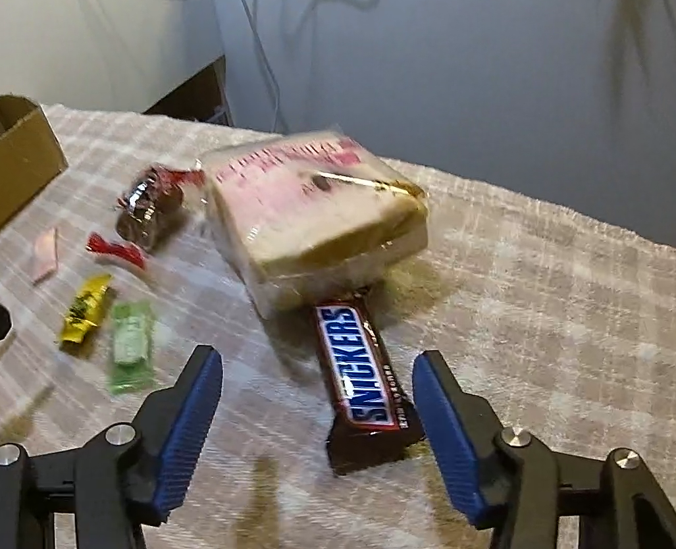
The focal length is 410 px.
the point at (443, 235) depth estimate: 8.6 in
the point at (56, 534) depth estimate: 4.8 in
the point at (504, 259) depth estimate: 8.1 in
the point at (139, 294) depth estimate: 8.0 in
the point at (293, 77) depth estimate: 27.3 in
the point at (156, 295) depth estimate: 8.0 in
